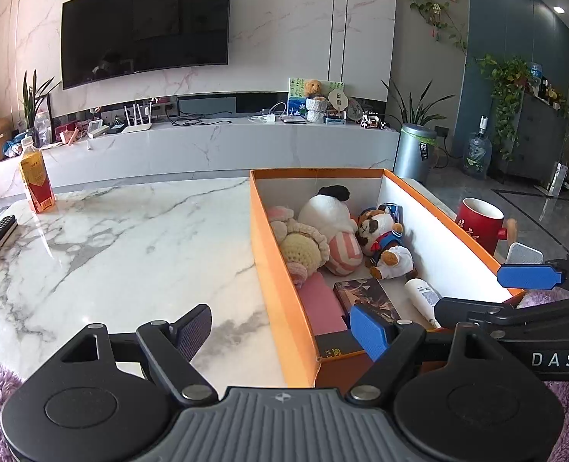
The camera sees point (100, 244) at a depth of 0.408 meters.
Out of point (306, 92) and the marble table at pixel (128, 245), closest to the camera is the marble table at pixel (128, 245).
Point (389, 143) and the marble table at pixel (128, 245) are 1.815 meters apart.
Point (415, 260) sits 0.354 meters from the camera.
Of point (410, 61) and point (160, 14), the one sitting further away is point (410, 61).
